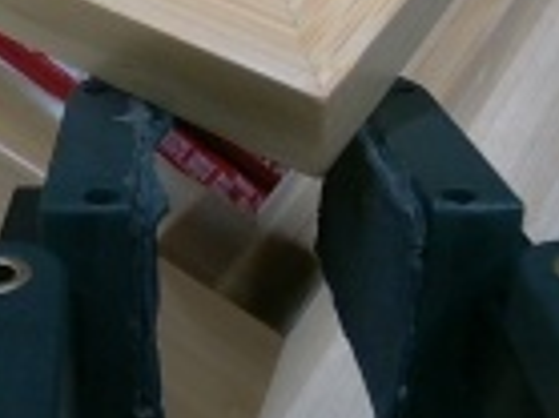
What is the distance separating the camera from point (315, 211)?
106 millimetres

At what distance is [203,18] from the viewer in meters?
0.086

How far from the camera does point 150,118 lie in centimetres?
9.3

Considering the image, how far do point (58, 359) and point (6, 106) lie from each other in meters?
0.053

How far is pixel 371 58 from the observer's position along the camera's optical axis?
8.8 cm

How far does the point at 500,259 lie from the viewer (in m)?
0.081

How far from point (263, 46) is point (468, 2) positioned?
6.1cm

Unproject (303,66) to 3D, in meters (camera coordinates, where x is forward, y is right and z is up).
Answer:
(0.083, 0.002, 0.014)

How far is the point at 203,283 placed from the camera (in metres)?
0.100

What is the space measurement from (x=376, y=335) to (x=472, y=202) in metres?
0.019

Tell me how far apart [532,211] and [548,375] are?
0.148 metres

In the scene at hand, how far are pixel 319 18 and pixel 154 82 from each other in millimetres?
19

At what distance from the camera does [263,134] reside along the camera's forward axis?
8.9cm

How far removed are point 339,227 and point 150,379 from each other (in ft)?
0.090

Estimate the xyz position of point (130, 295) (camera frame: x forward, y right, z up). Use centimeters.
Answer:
(7.9, -1.4, -0.8)

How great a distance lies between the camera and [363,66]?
3.41 inches

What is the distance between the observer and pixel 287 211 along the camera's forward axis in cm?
10.5

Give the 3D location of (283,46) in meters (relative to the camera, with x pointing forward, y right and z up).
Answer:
(0.084, 0.000, 0.016)
